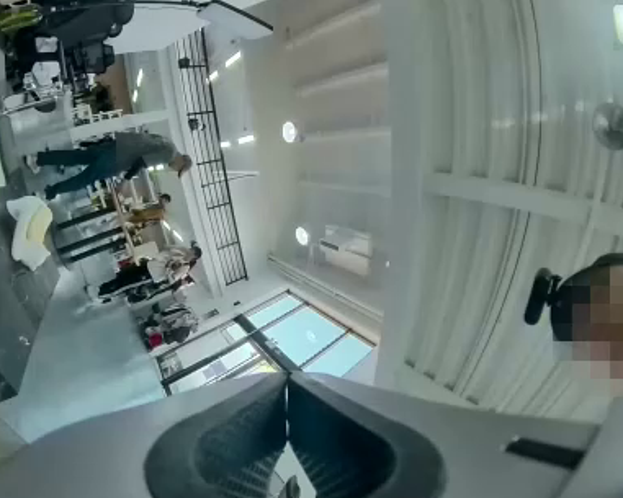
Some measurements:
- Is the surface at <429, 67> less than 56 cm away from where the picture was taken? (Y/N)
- N
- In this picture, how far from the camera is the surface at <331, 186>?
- Maybe 707.8 cm.
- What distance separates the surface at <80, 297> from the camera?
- 221.9 cm.
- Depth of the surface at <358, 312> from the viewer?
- It's roughly 622.6 cm from the lens.
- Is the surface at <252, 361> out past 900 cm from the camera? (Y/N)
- N
